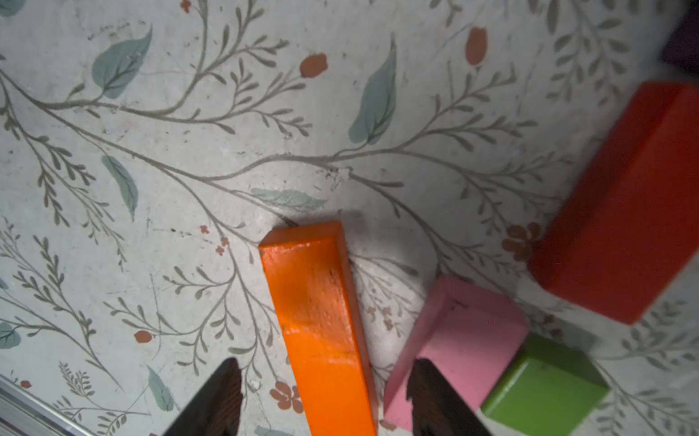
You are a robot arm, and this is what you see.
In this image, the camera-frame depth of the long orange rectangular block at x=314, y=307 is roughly 11.2 cm.
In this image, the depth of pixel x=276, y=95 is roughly 10.0 cm.
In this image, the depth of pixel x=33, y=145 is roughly 11.9 cm.
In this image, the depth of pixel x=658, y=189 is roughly 8.4 cm.
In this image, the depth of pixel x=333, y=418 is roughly 13.1 cm.
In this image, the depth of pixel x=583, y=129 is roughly 9.4 cm.
